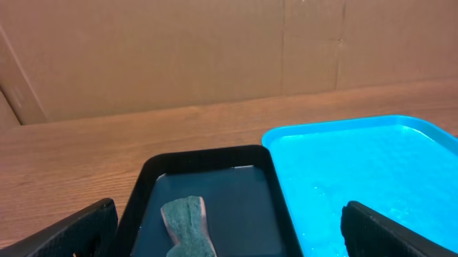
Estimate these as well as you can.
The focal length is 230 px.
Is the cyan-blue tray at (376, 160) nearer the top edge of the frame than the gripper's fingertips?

Yes.

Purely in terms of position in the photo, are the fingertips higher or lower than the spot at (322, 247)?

The fingertips are higher in the photo.

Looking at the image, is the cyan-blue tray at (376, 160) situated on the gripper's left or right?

Looks like right.

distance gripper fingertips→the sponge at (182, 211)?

7.9 in from the fingertips.

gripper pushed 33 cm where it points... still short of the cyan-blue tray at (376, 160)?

no

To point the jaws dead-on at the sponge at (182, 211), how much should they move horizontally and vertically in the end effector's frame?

In the tool frame, pointing the fingers straight at the sponge at (182, 211) calls for a shift of 2.2 in to the left and 5.5 in down.

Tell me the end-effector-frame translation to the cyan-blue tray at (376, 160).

Shift 9.0 in to the right, 5.2 in down and 9.1 in forward.

